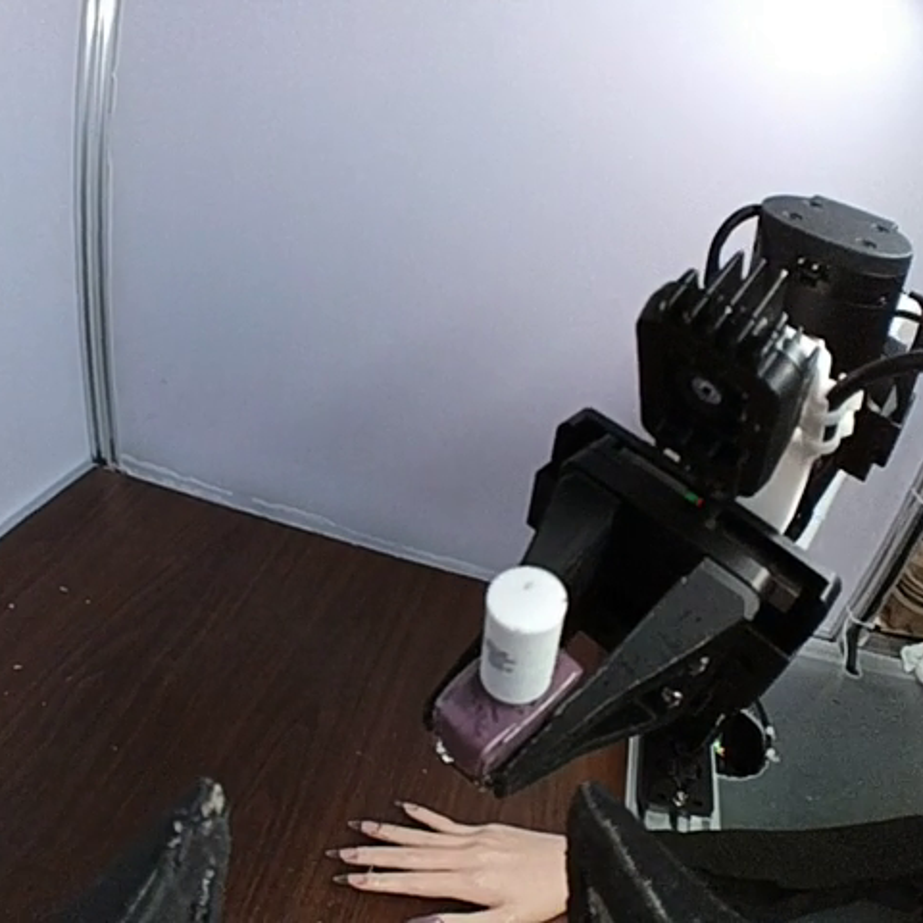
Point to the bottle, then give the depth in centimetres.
[514, 673], 13.1 cm

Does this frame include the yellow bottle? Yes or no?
no

